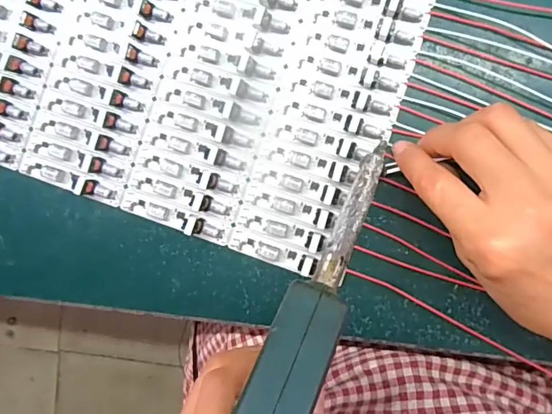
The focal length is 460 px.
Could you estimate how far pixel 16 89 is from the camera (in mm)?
301

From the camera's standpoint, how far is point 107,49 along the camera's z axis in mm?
290

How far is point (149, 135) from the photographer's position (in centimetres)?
29.4

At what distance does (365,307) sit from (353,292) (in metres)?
0.012

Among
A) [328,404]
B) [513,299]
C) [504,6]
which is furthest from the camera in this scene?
[328,404]

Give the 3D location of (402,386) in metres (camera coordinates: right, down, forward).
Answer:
(0.085, 0.117, 0.311)

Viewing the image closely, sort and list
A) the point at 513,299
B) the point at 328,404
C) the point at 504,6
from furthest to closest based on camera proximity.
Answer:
the point at 328,404
the point at 504,6
the point at 513,299

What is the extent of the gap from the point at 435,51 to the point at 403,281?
0.464ft

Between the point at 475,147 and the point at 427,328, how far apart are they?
121 mm

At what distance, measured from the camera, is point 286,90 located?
0.912 feet

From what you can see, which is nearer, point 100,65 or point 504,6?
point 504,6

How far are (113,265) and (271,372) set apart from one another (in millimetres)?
170

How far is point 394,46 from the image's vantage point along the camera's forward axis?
0.265 meters

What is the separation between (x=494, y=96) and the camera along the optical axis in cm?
26.1

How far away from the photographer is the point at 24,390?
1.132 meters

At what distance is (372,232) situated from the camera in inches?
11.05

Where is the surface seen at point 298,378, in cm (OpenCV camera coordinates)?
(0.9, 6.4, 17.9)

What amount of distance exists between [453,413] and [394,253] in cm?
11.6

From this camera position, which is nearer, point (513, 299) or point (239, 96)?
point (513, 299)

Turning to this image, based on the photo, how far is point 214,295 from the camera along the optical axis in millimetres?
300

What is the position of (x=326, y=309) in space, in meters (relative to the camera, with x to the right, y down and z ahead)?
(0.021, 0.041, 0.193)

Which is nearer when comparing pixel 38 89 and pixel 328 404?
pixel 38 89
